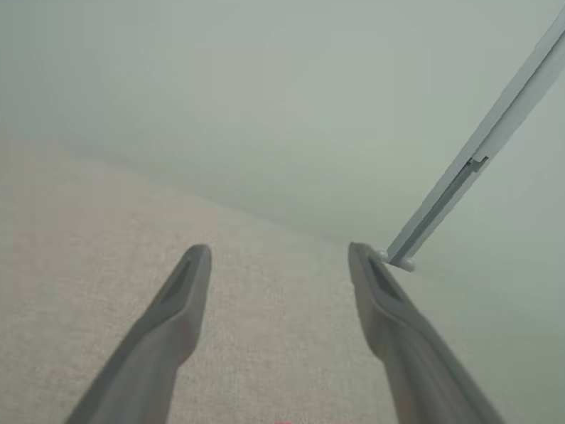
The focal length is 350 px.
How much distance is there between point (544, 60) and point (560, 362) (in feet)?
1.636

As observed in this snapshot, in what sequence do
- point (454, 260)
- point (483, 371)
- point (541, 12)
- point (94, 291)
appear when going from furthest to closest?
point (454, 260) → point (541, 12) → point (483, 371) → point (94, 291)

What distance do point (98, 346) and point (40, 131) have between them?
54.6 cm

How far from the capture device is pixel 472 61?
22.87 inches

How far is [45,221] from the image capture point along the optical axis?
258 mm

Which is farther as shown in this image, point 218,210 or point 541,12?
point 541,12

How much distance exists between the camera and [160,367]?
0.071m

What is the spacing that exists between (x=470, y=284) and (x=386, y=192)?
35.6cm

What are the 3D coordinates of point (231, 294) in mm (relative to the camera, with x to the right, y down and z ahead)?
(-40, 63, 269)

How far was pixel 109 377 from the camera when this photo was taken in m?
0.063

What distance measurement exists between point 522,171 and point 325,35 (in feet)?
1.575

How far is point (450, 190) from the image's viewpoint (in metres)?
0.712

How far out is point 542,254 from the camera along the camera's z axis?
0.787 meters

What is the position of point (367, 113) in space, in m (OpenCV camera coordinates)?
(0.150, -0.174, 0.613)

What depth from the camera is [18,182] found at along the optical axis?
0.288m

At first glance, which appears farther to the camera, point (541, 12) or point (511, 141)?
point (511, 141)

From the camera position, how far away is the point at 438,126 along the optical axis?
634mm

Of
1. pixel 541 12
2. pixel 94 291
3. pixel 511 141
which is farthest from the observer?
pixel 511 141

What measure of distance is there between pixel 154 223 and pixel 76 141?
0.398m

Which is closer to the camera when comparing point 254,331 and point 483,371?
point 254,331

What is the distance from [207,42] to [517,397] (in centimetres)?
59.6

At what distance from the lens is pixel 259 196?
68.0cm

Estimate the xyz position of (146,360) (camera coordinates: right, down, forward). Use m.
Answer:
(-0.027, 0.030, 0.068)
